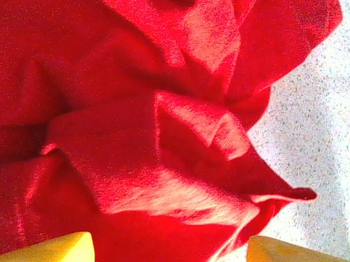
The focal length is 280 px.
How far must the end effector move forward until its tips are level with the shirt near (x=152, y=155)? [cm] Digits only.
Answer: 2.0
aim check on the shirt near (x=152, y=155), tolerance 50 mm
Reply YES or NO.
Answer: YES
